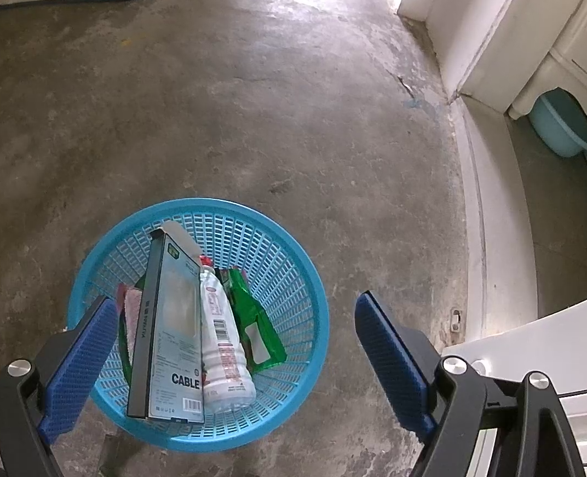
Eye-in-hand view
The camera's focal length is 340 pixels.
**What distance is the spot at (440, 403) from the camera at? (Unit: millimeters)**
72 millimeters

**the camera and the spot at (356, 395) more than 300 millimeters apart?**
Yes

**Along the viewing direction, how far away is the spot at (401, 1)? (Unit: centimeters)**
113.1 centimeters

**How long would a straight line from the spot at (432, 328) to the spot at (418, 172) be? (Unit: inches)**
14.3 inches

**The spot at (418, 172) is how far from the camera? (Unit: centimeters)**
75.7 centimeters

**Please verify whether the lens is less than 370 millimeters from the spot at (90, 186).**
No

